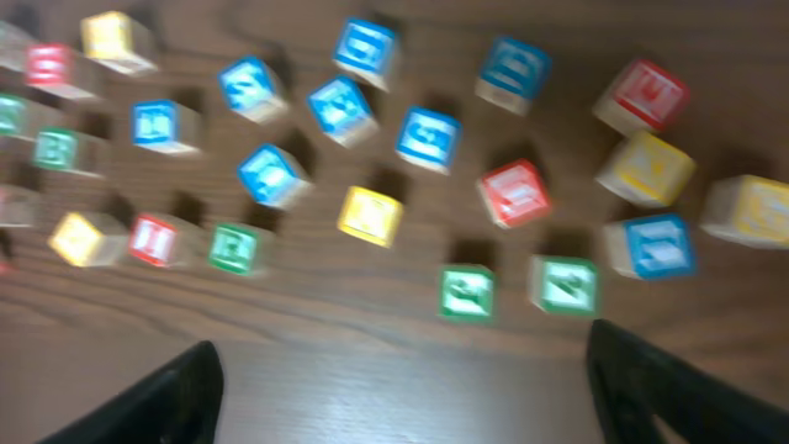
the yellow-faced cube located at (371, 213) sideways correction: Left by 0.5 inches
the blue-lettered cube located at (428, 139) left-right relation to gripper: Right
Image up/down needed from the tool axis for the blue-lettered cube located at (428, 139): Up
gripper approach distance the yellow-faced cube located at (371, 213): 6.3 inches
